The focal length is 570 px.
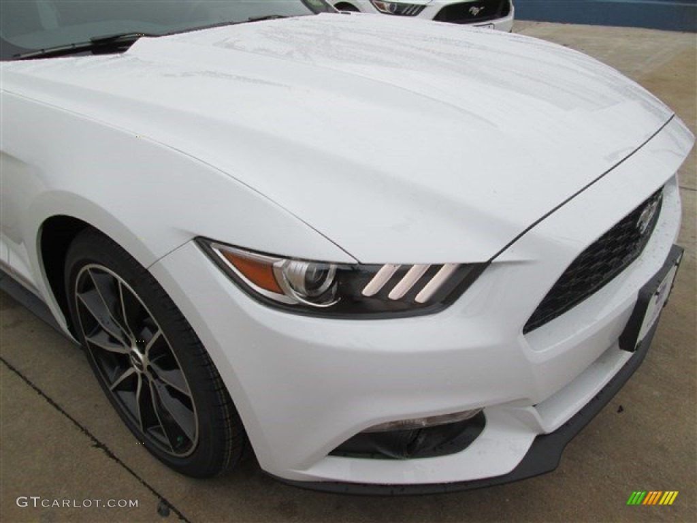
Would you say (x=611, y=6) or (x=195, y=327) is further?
(x=611, y=6)

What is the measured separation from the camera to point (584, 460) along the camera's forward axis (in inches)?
75.0

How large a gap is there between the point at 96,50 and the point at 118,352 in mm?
1139

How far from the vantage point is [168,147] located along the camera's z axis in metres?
1.49

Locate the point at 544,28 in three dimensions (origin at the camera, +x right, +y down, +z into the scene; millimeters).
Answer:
(3418, -4058, 10008)

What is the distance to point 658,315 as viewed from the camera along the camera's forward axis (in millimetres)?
1862

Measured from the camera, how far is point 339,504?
1.77 m

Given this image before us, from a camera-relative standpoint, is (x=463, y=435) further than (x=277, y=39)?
No

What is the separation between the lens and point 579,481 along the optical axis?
1.84m

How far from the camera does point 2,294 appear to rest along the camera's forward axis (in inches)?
116

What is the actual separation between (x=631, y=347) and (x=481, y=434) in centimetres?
57

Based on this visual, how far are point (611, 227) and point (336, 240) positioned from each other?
2.24 ft

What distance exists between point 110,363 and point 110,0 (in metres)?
1.46

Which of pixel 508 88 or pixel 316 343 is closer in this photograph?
pixel 316 343

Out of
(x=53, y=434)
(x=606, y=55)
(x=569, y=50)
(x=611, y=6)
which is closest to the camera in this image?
(x=53, y=434)

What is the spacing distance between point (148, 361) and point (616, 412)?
5.37 feet

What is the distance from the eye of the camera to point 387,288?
4.20ft

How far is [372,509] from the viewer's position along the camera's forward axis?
1.75 m

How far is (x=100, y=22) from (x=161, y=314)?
140 cm

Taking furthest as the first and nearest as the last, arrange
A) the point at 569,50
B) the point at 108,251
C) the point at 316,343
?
the point at 569,50 > the point at 108,251 > the point at 316,343

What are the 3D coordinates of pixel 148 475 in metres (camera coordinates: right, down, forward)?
(-0.66, 0.71, 1.89)

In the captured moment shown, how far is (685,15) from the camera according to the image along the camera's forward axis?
9125mm

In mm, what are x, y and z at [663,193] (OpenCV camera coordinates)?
(1123, -244, 2047)
